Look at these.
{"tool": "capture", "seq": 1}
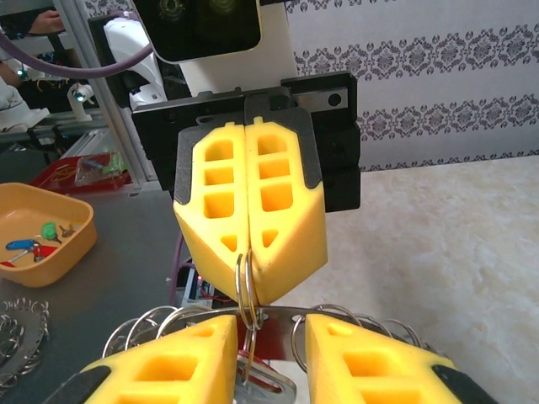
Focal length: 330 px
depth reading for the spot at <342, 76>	15 cm
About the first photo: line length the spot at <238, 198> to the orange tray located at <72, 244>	54 cm
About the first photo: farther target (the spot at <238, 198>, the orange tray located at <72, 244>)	The orange tray located at <72, 244>
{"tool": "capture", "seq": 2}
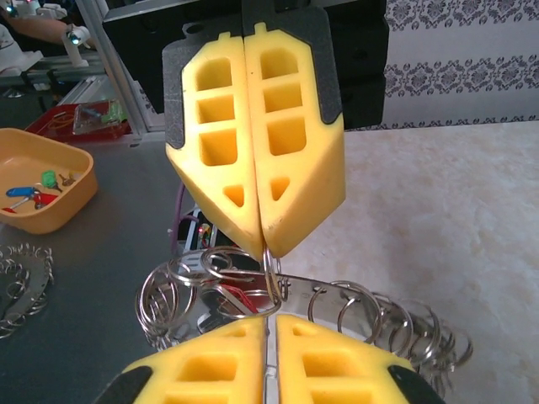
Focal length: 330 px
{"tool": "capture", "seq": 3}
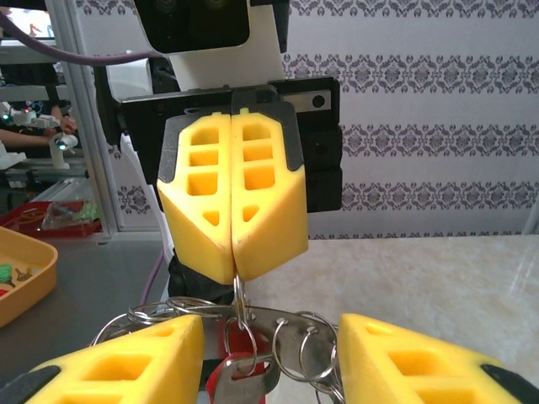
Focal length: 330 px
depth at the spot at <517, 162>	74 cm
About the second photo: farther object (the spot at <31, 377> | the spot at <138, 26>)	The spot at <31, 377>
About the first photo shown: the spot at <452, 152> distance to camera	75 cm
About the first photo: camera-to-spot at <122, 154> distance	72 cm
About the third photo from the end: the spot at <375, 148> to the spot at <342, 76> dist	63 cm
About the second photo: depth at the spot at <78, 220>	56 cm
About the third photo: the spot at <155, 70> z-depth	29 cm
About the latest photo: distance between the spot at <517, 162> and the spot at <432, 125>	23 cm
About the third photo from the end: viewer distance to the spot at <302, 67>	63 cm
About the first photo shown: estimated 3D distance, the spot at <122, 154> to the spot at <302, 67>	42 cm
